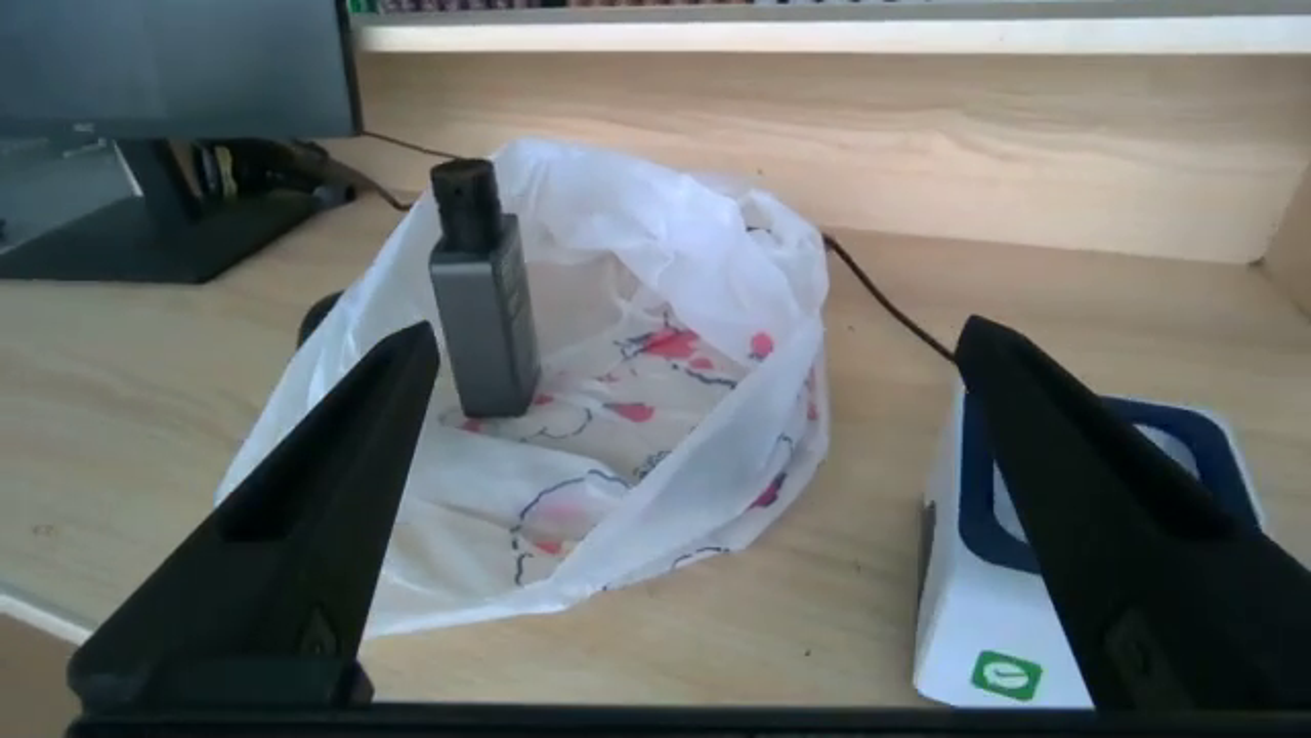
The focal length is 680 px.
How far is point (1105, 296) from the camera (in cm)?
47.5
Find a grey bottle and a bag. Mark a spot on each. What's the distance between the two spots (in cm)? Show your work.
Grey bottle: at (482, 298), depth ≈ 33.9 cm
Bag: at (679, 470), depth ≈ 29.3 cm
Difference across the image ≈ 12.5 cm
Depth difference = 33.9 − 29.3 = 4.6 cm
Straight-line distance = √(difference across the image² + depth difference²) = √(12.5² + 4.6²) = 13.3 cm
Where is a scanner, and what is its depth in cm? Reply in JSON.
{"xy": [1025, 595], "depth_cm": 20.7}
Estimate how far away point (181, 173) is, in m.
0.63
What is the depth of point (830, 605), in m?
0.28
